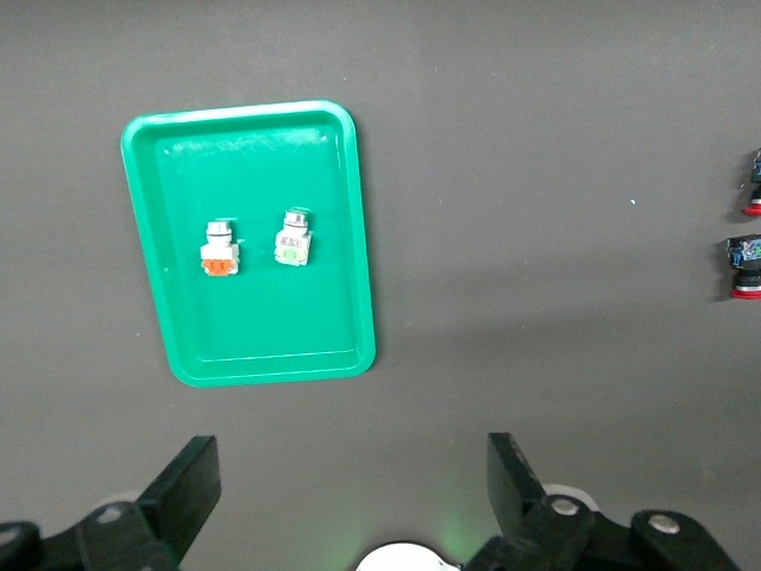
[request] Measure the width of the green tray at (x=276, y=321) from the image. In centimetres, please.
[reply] 26.4 cm.
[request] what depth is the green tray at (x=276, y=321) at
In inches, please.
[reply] 23.5 in.
